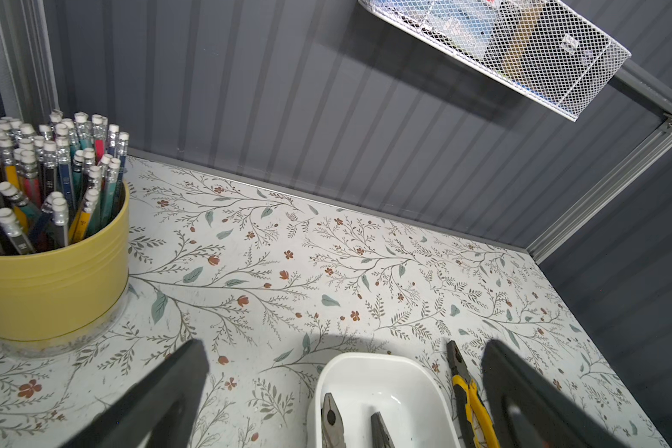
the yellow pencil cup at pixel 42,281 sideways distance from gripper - 22.2 centimetres to the left
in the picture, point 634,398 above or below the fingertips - below
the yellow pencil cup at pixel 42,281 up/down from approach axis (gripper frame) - 6.5 centimetres down
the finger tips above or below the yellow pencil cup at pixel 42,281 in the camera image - below
